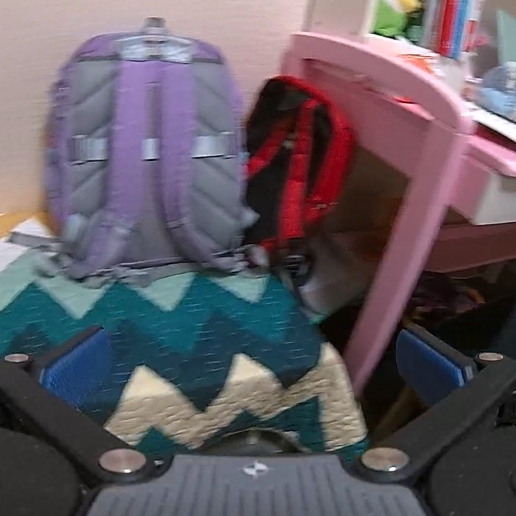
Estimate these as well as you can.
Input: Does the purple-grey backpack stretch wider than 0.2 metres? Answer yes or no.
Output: yes
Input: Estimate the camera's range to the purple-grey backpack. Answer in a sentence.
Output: From the lens, the purple-grey backpack is about 0.743 metres away.
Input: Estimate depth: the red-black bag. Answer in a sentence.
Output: The red-black bag is at a depth of 0.815 metres.
